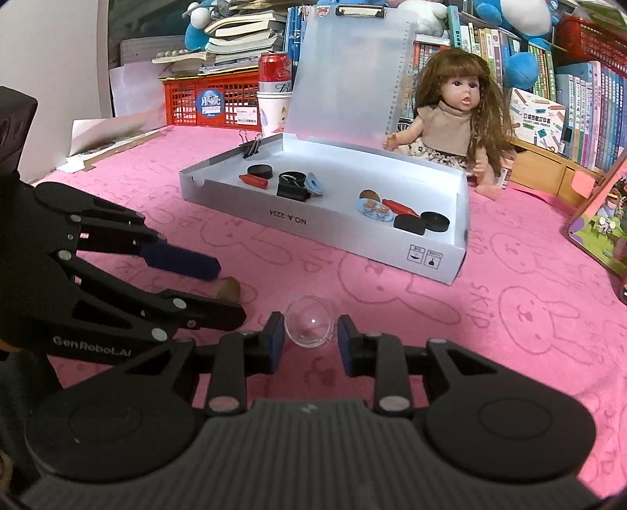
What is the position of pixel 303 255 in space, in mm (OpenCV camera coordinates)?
(-5, 5, 240)

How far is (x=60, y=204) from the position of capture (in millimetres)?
129

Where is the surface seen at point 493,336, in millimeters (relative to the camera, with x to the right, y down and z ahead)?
(133, 63, 175)

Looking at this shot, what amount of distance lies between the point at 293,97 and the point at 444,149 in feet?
1.019

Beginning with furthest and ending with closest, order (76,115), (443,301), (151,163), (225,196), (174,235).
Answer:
1. (76,115)
2. (151,163)
3. (225,196)
4. (174,235)
5. (443,301)

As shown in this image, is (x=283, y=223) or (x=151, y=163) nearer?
(x=283, y=223)

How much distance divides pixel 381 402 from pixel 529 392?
0.125 ft

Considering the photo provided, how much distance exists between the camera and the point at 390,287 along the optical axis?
8.51 inches

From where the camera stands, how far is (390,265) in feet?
0.776

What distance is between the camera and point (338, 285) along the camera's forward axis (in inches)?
8.43

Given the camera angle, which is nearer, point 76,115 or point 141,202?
point 141,202

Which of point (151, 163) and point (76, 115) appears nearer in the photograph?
point (151, 163)

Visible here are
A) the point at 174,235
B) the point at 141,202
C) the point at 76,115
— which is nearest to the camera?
the point at 174,235

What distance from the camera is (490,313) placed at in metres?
0.193

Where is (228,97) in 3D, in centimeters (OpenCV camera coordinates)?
(-19.9, -37.1, 62.8)

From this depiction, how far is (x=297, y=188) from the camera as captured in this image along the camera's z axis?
31.3 cm

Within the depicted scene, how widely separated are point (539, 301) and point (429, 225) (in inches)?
5.43

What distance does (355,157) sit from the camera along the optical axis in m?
0.425

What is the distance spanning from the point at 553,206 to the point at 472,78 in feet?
0.909

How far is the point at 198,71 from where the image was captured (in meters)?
0.630

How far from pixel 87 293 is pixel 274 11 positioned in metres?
0.662

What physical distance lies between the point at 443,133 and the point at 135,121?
67.4 cm

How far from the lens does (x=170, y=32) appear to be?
63.2cm
